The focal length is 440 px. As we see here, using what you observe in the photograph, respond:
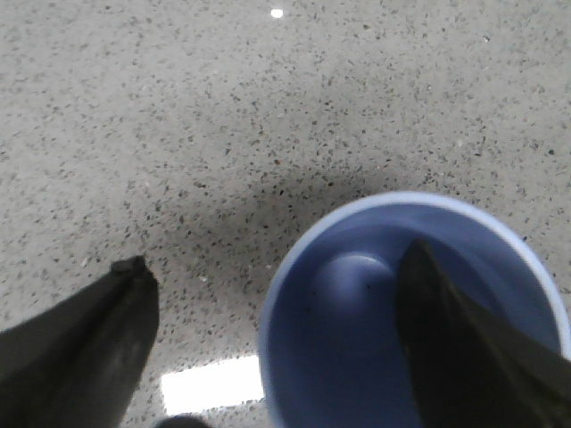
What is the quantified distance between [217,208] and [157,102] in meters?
0.07

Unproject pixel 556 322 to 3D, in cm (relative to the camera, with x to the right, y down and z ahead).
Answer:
(6.7, 3.2, 10.9)

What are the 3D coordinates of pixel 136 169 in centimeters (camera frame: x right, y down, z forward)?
(-7.8, -1.3, 22.8)

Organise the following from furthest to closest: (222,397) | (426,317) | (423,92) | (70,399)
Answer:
1. (423,92)
2. (222,397)
3. (426,317)
4. (70,399)

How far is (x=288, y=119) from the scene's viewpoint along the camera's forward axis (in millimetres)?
230

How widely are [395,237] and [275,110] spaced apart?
0.316 ft

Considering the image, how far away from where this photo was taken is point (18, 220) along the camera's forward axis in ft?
0.74

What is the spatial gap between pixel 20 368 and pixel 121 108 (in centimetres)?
18.9

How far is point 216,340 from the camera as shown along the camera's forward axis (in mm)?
213

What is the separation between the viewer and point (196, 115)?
232 millimetres

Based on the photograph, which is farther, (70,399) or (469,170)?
(469,170)

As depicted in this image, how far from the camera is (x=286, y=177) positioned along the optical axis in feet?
0.74

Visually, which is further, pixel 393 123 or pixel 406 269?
pixel 393 123

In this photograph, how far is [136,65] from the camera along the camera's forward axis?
237mm

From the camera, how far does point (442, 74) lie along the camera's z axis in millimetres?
231

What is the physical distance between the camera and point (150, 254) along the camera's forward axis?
8.69 inches

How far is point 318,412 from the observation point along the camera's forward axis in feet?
0.45

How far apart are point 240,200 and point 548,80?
171mm

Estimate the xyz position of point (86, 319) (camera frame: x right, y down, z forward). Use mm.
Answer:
(-36, 23, 80)

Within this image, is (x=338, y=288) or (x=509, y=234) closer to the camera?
(x=509, y=234)

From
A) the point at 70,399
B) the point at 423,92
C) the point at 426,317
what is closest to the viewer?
the point at 70,399

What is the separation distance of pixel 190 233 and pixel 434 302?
0.15m

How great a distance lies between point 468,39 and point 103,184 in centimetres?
20.6
